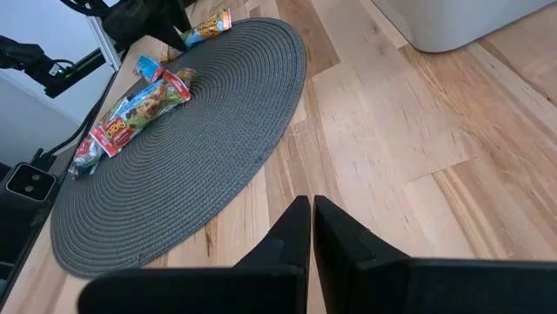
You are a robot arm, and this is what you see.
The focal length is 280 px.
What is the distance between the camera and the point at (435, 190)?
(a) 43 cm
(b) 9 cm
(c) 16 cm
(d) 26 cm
c
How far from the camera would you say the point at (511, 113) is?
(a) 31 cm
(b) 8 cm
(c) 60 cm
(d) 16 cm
d
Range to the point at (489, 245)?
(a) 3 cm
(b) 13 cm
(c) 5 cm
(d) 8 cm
b
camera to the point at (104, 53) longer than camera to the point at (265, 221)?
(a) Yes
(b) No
a
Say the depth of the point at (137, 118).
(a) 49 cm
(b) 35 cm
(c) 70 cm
b
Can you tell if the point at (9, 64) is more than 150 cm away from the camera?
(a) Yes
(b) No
b
